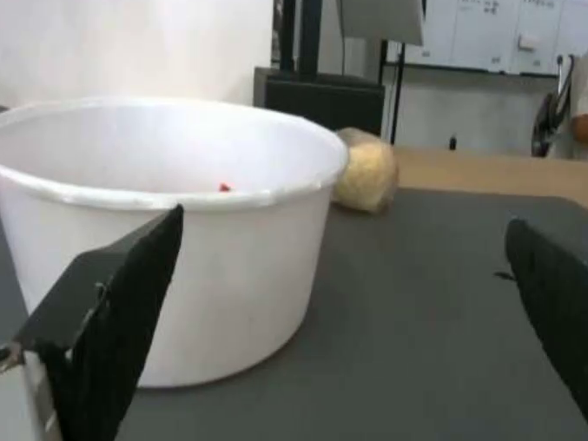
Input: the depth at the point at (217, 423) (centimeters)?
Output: 21
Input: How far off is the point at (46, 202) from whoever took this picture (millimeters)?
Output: 182
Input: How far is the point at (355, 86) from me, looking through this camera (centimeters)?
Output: 65
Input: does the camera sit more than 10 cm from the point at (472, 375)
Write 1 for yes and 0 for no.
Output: 1
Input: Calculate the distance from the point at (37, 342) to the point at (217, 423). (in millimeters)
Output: 149
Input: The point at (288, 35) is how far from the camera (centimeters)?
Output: 141
